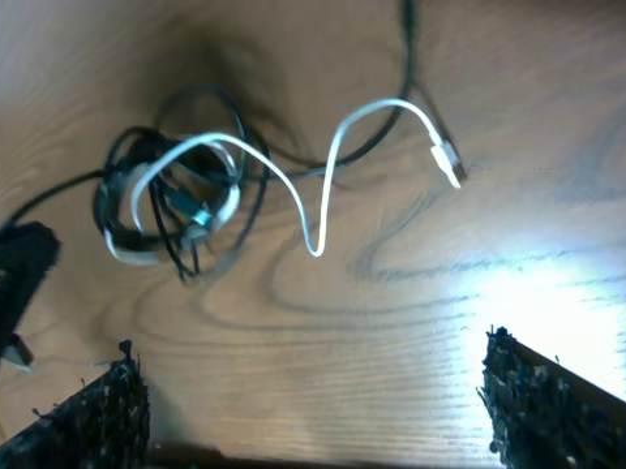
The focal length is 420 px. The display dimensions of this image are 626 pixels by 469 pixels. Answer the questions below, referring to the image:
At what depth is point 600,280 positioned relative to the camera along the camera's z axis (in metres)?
0.226

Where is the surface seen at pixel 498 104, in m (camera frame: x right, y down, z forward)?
(0.101, -0.071, 0.233)

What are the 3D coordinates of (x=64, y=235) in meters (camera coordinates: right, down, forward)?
(-0.310, 0.001, 0.516)

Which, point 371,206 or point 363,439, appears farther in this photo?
point 363,439

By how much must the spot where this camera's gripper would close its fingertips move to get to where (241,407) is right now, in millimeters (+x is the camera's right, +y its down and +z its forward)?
(-66, 132, 311)

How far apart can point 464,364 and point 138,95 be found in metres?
0.353

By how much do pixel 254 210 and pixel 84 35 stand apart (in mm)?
262

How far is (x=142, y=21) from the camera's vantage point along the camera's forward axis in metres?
0.361

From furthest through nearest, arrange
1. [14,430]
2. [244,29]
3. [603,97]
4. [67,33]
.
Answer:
[14,430] > [67,33] > [244,29] > [603,97]

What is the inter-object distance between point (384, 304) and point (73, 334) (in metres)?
0.466

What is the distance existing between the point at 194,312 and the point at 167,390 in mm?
123

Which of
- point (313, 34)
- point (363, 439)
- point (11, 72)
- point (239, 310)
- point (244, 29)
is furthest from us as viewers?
point (11, 72)

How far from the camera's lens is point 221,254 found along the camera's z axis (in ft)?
1.229

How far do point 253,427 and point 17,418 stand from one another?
618 millimetres

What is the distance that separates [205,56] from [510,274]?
273mm

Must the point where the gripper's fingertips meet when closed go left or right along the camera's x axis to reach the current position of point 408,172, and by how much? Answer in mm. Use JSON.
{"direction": "right", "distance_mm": 63}

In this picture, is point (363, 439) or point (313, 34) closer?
point (313, 34)

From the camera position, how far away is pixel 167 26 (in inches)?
13.71

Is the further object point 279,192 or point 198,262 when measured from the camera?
point 198,262

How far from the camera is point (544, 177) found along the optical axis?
0.752ft

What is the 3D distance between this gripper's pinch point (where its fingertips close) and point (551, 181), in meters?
0.196

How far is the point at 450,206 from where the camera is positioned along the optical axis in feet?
0.849

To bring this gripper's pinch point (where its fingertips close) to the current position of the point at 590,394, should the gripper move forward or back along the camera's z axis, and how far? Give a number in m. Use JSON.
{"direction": "back", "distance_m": 0.027}

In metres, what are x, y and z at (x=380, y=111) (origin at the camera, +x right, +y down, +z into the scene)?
(0.042, -0.078, 0.269)

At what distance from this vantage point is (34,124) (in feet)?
1.627

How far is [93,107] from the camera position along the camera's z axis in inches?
16.80

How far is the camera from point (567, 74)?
214 millimetres
